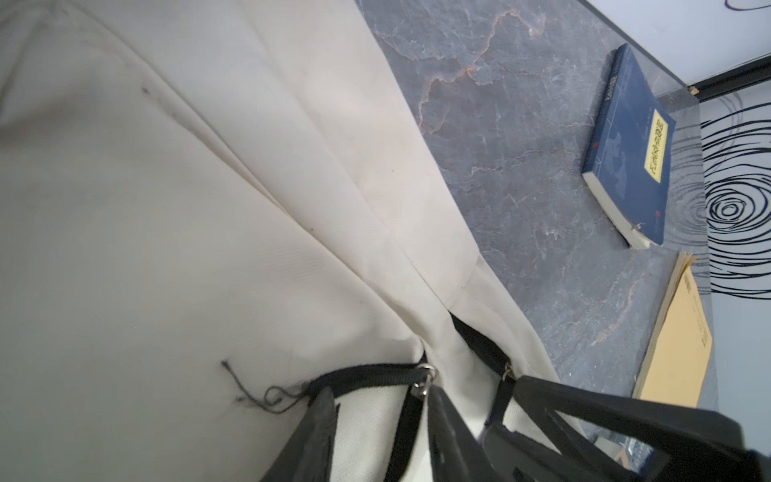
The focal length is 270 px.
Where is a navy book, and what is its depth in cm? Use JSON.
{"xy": [627, 163], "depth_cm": 29.6}
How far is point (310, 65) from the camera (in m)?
0.10
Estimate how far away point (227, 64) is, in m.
0.08
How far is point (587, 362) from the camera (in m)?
0.26
